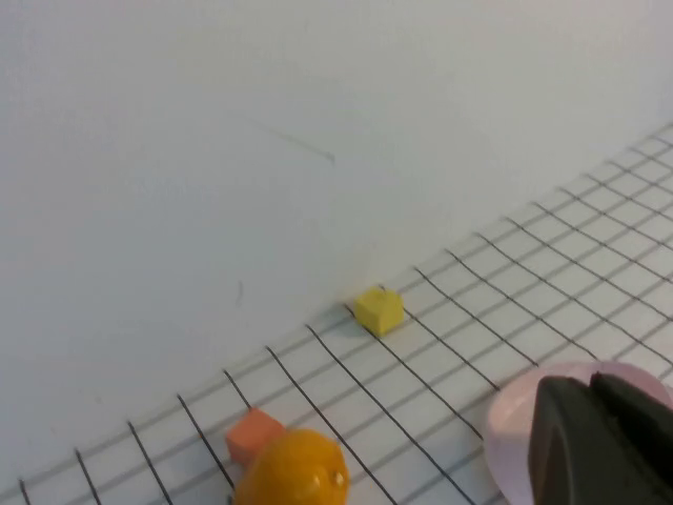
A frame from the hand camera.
Tell me how far it is between pixel x=586, y=395 and pixel x=605, y=482. I need it in cm. Just the number.
2.6
Can you tell how far pixel x=528, y=383 is from the camera in cm? Just the number.
58.0
Tell me if pixel x=586, y=395 is farther away than pixel x=605, y=482.
Yes.
Quick one: depth of pixel x=606, y=435 in cm? Just the number.
9.0
how much farther is pixel x=537, y=486 compared to pixel x=582, y=483
I need it in cm. Just the number.
3.2
Distance of pixel x=606, y=435 relative to pixel x=582, y=483 in cm? Just the number.
1.3
